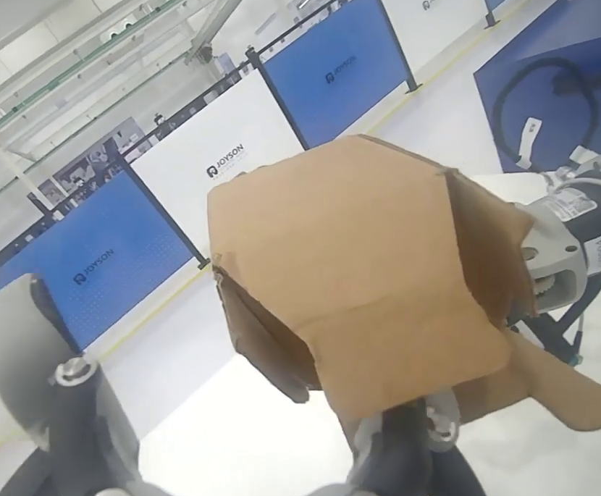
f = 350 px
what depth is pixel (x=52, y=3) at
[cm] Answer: Somewhere near 370.9 centimeters.
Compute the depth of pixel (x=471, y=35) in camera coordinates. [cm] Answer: It's roughly 429.8 centimeters from the lens.
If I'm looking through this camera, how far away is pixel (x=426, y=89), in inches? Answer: I'd say 153.6 inches.
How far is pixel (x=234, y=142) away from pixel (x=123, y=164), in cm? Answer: That's roughly 101.9 centimeters.
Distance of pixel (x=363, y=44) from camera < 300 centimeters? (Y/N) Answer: N.
